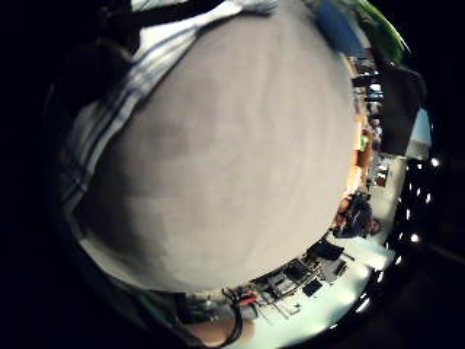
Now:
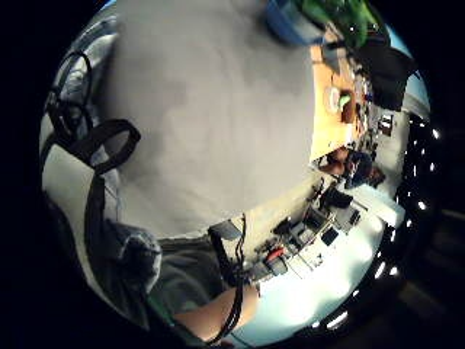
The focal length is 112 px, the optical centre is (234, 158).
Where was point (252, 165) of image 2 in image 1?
[285, 202]
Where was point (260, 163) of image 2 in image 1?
[299, 201]
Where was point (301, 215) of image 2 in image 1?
[283, 266]
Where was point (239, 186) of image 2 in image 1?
[240, 249]
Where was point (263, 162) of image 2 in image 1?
[304, 199]
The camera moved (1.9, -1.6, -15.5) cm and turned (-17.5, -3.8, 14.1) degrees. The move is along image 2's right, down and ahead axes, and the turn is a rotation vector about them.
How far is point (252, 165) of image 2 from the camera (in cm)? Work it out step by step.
Same point in image 1: (285, 202)
Lens distortion: too large to triangulate
Depth: about 25.2 cm
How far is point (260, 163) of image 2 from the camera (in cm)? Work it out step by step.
Same point in image 1: (299, 201)
Lens distortion: too large to triangulate
Depth: about 26.0 cm
